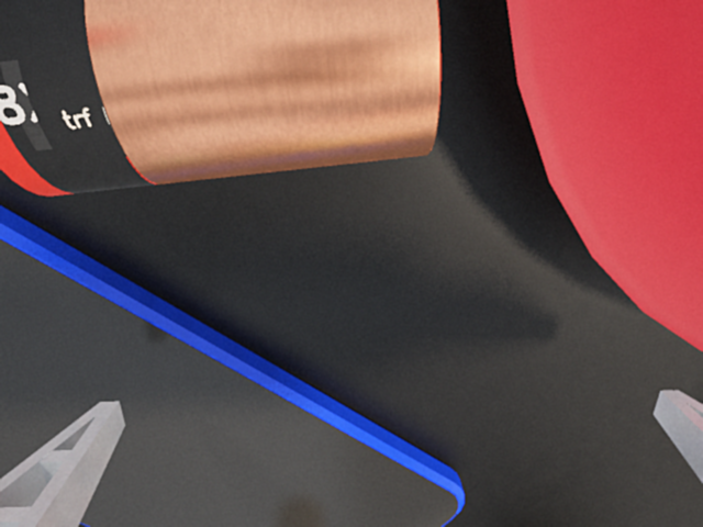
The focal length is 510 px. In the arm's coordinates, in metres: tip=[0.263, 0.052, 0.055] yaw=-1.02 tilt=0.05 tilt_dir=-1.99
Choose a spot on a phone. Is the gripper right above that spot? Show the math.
Phone: pixel (188, 410)
Spot straight below the gripper: (380, 338)
Offset right in the image ≈ -0.046 m
Offset up in the image ≈ -0.013 m
Image right, in the arm's axes = (cos(yaw), sin(yaw)) = (cos(-1.02), sin(-1.02)) = (0.523, -0.852)
Image up, in the arm's axes = (-sin(yaw), cos(yaw)) = (0.852, 0.523)
Move = offset right × image right + offset up × image up = -0.046 × (0.523, -0.852) + (-0.013) × (0.852, 0.523) = (-0.035, 0.032) m
Goal = tip + move = (0.263, 0.052) + (-0.035, 0.032) = (0.228, 0.084) m
Length of the move = √((-0.035)² + 0.032²) = 0.047 m
Lined up (within 0.02 m)? 0.047 ≥ 0.02, so no
